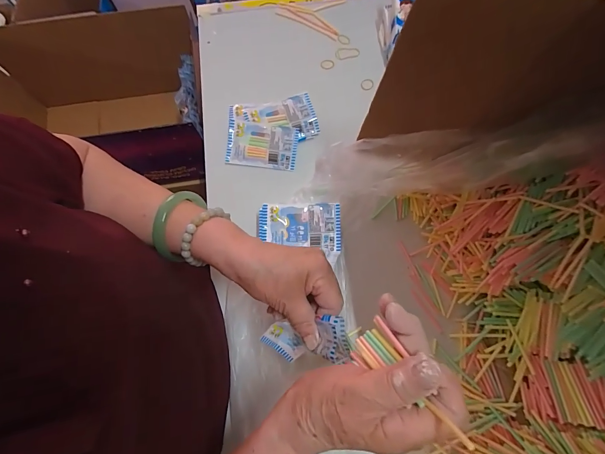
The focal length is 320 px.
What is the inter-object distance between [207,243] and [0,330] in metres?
0.152

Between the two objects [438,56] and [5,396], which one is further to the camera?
[438,56]

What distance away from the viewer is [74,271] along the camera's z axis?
21.6 cm

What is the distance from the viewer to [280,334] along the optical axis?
338mm

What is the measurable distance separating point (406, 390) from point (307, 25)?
595 millimetres

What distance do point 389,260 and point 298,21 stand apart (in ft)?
1.508

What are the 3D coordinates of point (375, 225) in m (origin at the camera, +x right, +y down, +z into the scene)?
(0.102, -0.002, 0.448)

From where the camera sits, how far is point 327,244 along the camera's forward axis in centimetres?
41.8

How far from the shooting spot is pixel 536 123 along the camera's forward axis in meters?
0.336

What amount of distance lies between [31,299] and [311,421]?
0.633 feet

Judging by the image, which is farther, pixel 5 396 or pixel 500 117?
pixel 500 117

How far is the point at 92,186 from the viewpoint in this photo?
1.058 ft

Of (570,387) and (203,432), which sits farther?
(570,387)

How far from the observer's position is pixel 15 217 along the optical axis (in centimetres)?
20.6

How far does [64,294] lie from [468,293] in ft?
1.353

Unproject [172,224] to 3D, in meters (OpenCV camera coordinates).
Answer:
(-0.128, -0.003, 0.313)

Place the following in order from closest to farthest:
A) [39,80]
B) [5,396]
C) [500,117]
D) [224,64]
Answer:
[5,396], [500,117], [224,64], [39,80]

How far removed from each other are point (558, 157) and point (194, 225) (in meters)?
0.360

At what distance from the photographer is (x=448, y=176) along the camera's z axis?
0.354m

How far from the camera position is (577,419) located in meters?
0.334

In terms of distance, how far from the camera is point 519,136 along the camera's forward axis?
33.8cm

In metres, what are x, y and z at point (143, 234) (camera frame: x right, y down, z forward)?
(-0.162, 0.008, 0.323)

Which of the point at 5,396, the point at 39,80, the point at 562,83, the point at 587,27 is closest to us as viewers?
the point at 5,396
